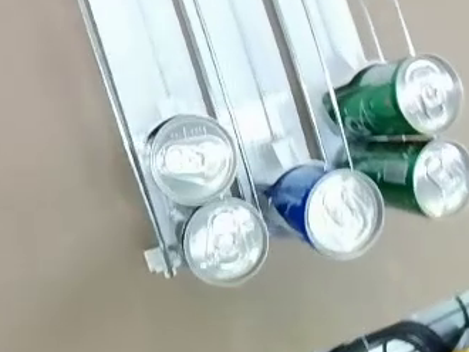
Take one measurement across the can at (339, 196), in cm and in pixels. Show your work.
True size ≈ 5.3 cm
Edges: (300, 236), (363, 173)
Size in the image = √((363 - 300)² + (236 - 173)²) = 89 px
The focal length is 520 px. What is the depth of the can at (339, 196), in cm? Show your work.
Depth = focal length · true size / size in the image = 520 · 5.3 / 89 = 31.0 cm
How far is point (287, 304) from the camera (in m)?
0.45
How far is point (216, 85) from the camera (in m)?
0.41
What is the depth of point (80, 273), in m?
0.43
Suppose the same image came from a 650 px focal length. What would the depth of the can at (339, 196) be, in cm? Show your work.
Depth = focal length · true size / size in the image = 650 · 5.3 / 89 = 38.7 cm
